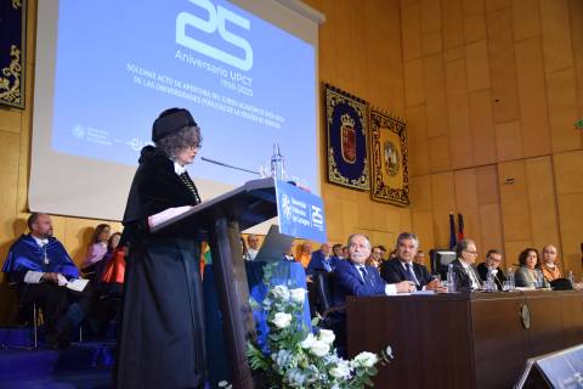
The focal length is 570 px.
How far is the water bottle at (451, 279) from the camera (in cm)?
325.8
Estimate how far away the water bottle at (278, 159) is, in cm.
210.8
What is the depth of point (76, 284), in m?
4.250
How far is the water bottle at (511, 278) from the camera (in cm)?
392.1
